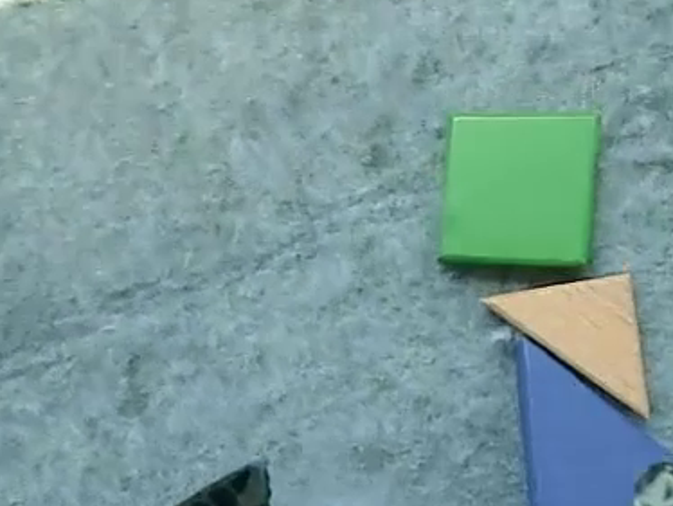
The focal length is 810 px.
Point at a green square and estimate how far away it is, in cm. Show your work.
Pixel: (519, 170)
Edge pixels: (445, 186), (594, 190)
Size in pixels = √((594 - 445)² + (190 - 186)²) = 149 px
Physical size ≈ 3.4 cm
Depth = focal length × physical size / size in pixels = 810 × 3.4 / 149 = 18.5 cm
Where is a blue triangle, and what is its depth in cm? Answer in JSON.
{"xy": [591, 452], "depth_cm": 18.8}
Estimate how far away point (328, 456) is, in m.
0.211
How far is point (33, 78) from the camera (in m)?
0.225
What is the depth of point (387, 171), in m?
0.206
